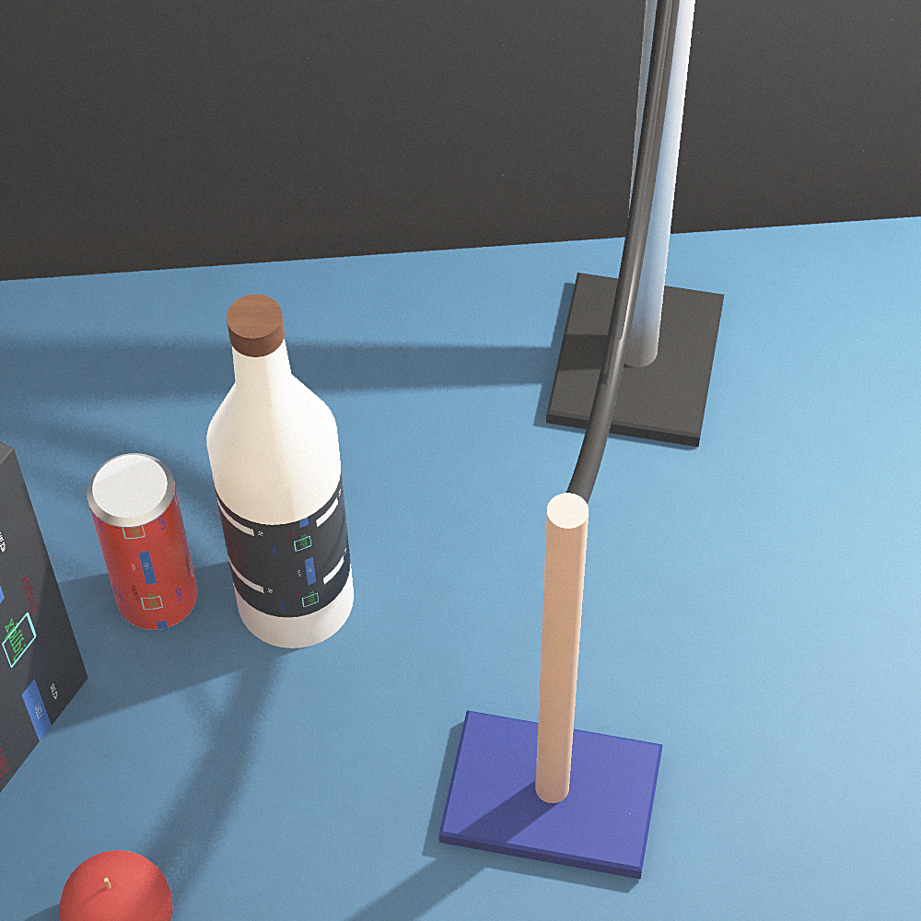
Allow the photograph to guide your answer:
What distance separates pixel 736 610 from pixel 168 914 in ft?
1.358

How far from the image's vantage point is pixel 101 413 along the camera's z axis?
1510 mm

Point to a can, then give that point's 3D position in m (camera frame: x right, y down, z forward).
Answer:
(143, 540), at (-0.192, 0.048, 1.319)

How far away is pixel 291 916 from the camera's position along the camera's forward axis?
1.304 m

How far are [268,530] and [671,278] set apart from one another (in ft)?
1.392

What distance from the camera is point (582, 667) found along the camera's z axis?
139.6 centimetres

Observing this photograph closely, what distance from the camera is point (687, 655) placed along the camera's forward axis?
4.592ft

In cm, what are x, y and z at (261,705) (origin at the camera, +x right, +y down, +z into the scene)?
(-12.6, 15.5, 138.3)

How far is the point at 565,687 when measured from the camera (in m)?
1.203

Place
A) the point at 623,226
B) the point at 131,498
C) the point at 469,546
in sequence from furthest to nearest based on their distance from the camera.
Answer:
the point at 623,226, the point at 469,546, the point at 131,498

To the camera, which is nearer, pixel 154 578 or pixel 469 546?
pixel 154 578

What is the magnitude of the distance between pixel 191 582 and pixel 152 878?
21.1 cm

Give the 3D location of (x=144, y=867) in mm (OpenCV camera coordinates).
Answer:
(-184, 236, 1268)

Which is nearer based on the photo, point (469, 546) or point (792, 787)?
point (792, 787)

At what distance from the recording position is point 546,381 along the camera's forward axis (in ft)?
4.988

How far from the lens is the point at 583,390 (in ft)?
4.912

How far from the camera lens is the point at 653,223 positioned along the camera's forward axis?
1380 millimetres

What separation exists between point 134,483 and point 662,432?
37.3 cm
